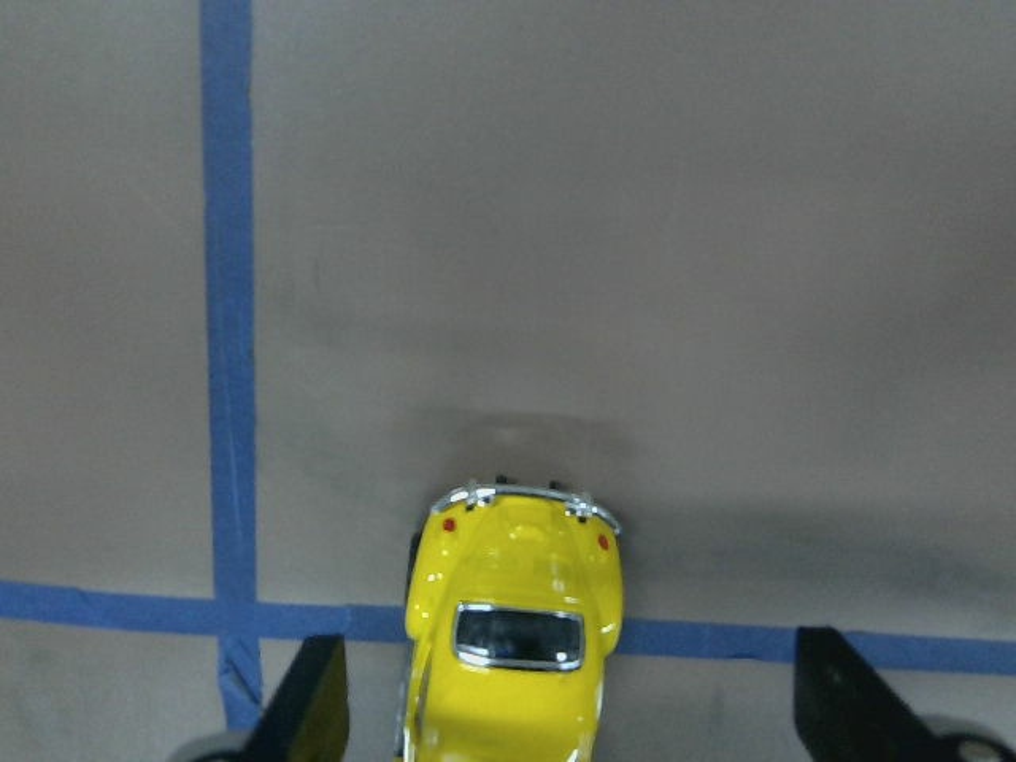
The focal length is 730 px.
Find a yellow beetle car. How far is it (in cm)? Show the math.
Pixel: (513, 637)
Endpoints: (405, 617), (617, 632)
Size in pixels = √((617 − 405)² + (632 − 617)²) = 213 px
Actual size ≈ 4.5 cm
Distance from the camera = focal length × actual size ÷ size in pixels = 730 × 4.5 ÷ 213 = 15.4 cm
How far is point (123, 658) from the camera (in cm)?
18.1
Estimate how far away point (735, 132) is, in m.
0.15
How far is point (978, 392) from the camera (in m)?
0.17
